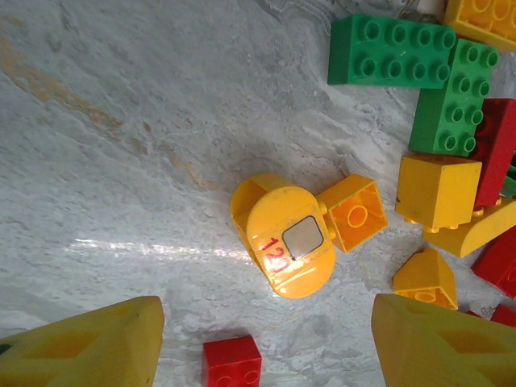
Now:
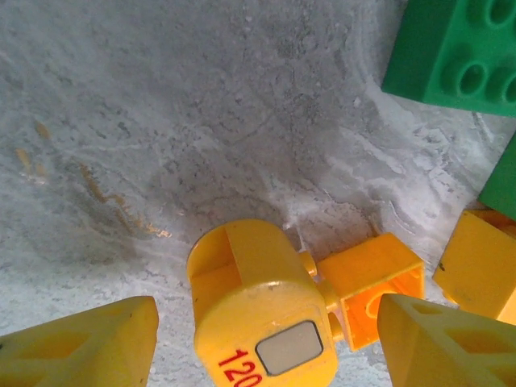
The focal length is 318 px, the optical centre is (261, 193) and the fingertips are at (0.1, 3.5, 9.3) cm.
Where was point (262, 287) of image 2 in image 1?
[280, 191]
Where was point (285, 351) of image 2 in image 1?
[300, 240]
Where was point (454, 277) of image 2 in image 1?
[407, 204]
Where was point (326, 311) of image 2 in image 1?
[321, 212]
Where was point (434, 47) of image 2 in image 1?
[347, 55]
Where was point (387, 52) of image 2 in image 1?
[326, 62]
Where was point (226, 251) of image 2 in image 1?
[255, 189]
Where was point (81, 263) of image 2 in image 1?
[166, 211]
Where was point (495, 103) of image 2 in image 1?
[388, 79]
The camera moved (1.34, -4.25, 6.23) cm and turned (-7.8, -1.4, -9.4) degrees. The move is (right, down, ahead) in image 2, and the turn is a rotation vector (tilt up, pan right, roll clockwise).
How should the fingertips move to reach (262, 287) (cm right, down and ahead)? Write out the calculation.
Same point in image 1: (280, 191)
Lens distortion: small
Corrected for the turn = (280, 191) rotated by (7.8, 1.4, 9.4) degrees = (292, 151)
Shift in y = 151 - 287 = -136 px
Pixels from centre = 151 - 193 = -42 px
Depth = (focal length · move down - pixels from centre · move ahead) / shift = (318 · (-4.25) - (-42) · 6.23) / (-136) = (-1351.5 - (-261.66)) / (-136) = -1089.84 / (-136) = 8.0 cm
Right of the camera = (x - centre x) · depth / focal length = (262 - 261) · 8.0 / 318 = 0.0 cm
Down from the camera = (y - centre y) · depth / focal length = (287 - 193) · 8.0 / 318 = 2.4 cm
Offset = (right, down, depth) - fingertips = (0.0, 2.4, 8.0) - (0.1, 3.5, 9.3) = (-0.1, -1.1, -1.3) cm
Between the fingers? maybe
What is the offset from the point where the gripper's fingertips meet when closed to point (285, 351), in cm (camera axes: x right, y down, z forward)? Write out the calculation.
Same point in image 1: (300, 240)
Lens distortion: small
Corrected for the turn = (300, 240) rotated by (7.8, 1.4, 9.4) degrees = (303, 203)
Shift in y = 203 - 351 = -148 px
Pixels from centre = 203 - 193 = 10 px
Depth = (focal length · move down - pixels from centre · move ahead) / shift = (318 · (-4.25) - 10 · 6.23) / (-148) = (-1351.5 - 62.3) / (-148) = -1413.8 / (-148) = 9.6 cm
Right of the camera = (x - centre x) · depth / focal length = (285 - 261) · 9.6 / 318 = 0.7 cm
Down from the camera = (y - centre y) · depth / focal length = (351 - 193) · 9.6 / 318 = 4.8 cm
Offset = (right, down, depth) - fingertips = (0.7, 4.8, 9.6) - (0.1, 3.5, 9.3) = (0.6, 1.3, 0.3) cm
Between the fingers? maybe
